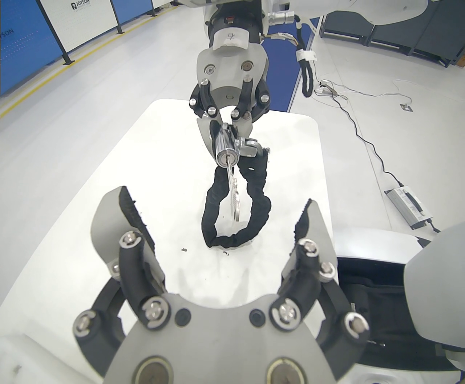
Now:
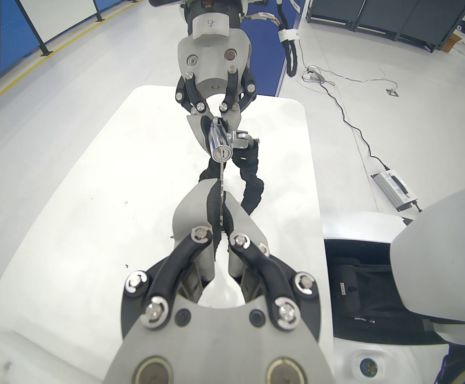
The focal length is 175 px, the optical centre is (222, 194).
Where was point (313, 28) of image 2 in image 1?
[326, 42]
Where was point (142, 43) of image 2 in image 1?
[159, 56]
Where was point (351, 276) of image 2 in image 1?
[362, 296]
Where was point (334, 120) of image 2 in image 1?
[346, 134]
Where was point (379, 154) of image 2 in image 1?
[393, 170]
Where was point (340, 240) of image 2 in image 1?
[353, 259]
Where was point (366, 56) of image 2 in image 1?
[379, 71]
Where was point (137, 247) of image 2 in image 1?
hidden
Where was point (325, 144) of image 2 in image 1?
[337, 158]
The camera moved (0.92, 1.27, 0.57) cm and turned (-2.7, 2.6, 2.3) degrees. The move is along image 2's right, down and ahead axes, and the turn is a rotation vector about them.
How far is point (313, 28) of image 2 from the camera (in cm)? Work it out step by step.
In image 1: (326, 42)
Lens distortion: too large to triangulate
Depth by eye ≈ 281.0 cm
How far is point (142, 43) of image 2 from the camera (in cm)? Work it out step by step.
In image 1: (159, 56)
Lens distortion: too large to triangulate
Depth by eye ≈ 232.1 cm
